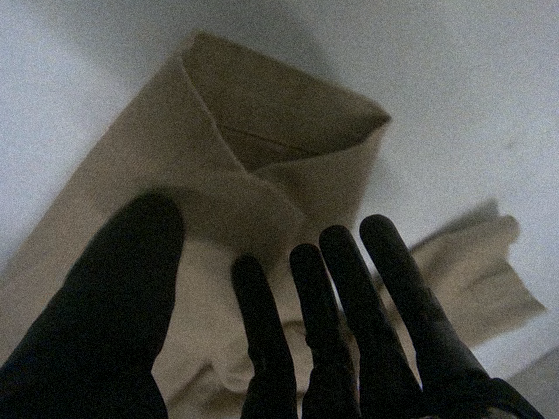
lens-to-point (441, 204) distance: 22.8 centimeters
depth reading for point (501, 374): 58.7 centimeters
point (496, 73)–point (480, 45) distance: 2.0 centimeters
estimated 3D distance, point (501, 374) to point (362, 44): 66.3 centimeters
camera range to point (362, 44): 15.7 centimeters
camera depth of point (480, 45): 16.8 centimeters
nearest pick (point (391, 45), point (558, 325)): point (391, 45)
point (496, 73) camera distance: 17.8 centimeters
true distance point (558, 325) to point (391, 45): 56.4 centimeters
